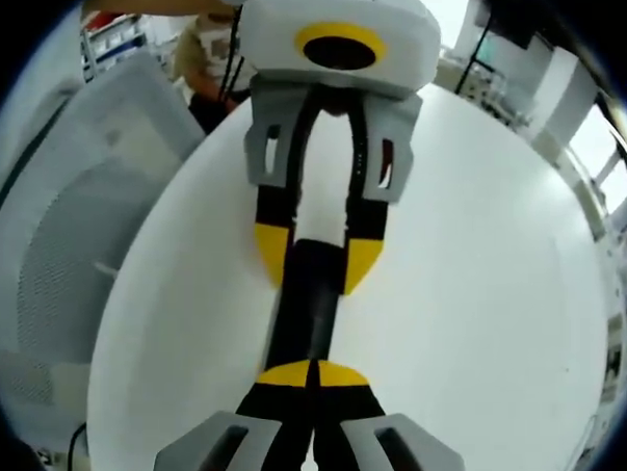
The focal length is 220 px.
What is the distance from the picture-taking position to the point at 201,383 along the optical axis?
0.377 feet

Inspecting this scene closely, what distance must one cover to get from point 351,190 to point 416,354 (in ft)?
0.421

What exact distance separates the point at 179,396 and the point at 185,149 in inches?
10.74

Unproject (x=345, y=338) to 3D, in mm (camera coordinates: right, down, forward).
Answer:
(23, 72, 141)

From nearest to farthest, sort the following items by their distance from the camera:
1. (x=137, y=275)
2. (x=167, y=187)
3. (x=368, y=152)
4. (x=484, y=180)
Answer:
(x=368, y=152), (x=137, y=275), (x=167, y=187), (x=484, y=180)

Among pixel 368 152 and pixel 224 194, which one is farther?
pixel 224 194

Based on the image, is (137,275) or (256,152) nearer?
(256,152)

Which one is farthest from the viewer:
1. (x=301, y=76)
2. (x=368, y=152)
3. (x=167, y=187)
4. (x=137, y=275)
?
(x=167, y=187)

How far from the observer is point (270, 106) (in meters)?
0.100

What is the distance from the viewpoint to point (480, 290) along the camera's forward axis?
16.3 centimetres

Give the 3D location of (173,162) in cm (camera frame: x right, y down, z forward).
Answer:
(-18.1, -9.9, 23.3)

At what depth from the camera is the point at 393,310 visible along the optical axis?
152mm

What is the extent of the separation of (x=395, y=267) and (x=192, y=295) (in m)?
0.163

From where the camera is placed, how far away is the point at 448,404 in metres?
0.113

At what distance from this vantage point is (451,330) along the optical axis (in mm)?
145

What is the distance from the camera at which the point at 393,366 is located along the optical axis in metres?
0.131

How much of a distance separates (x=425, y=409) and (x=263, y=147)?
0.701 feet

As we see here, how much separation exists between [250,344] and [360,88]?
169mm

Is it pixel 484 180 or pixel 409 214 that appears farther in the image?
pixel 484 180

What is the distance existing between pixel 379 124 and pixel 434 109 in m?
0.373

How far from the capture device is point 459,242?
187mm

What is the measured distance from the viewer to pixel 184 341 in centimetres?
12.8

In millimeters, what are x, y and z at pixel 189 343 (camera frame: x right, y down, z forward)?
(-91, 78, 128)
